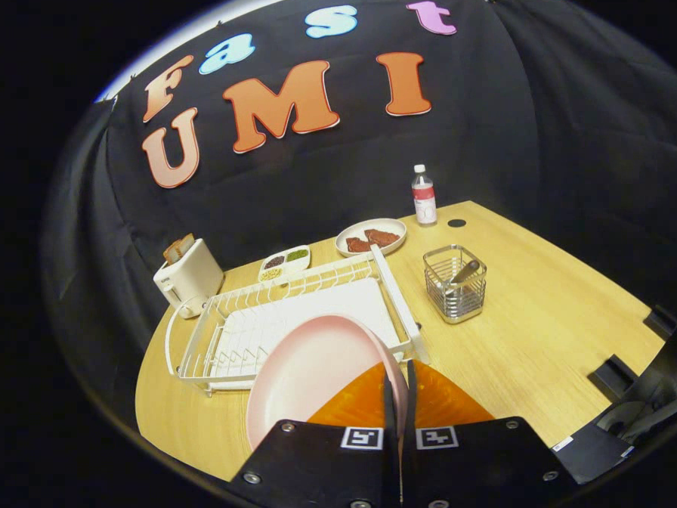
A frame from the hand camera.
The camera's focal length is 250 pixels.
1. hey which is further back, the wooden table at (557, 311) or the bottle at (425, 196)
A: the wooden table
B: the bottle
B
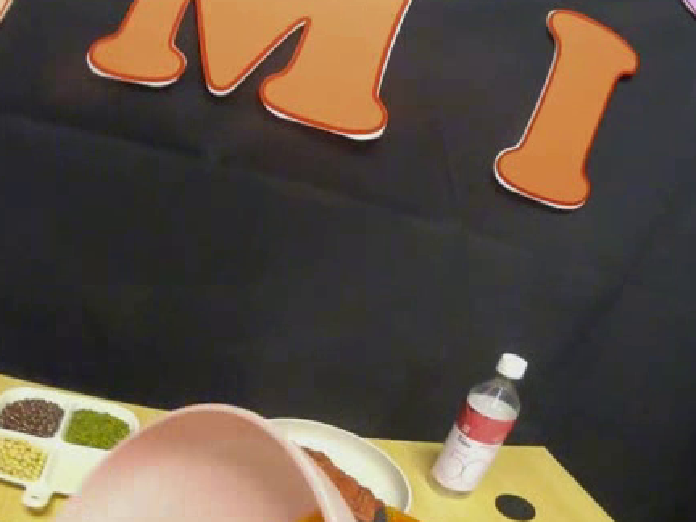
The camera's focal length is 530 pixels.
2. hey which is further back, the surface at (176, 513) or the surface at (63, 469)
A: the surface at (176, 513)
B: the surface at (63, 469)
B
